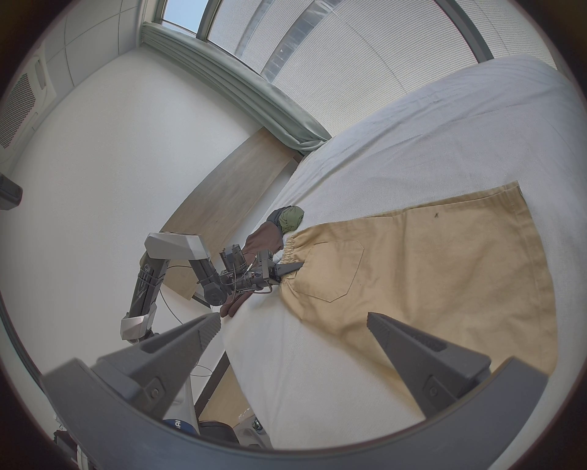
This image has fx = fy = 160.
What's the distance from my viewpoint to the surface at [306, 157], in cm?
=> roughly 129.5 centimetres
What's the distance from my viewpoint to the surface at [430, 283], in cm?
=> roughly 14.3 centimetres
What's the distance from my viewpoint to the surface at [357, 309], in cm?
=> roughly 19.0 centimetres
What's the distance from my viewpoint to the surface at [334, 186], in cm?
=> roughly 54.1 centimetres
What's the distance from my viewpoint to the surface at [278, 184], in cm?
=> roughly 128.9 centimetres
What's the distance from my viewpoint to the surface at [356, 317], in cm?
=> roughly 18.1 centimetres
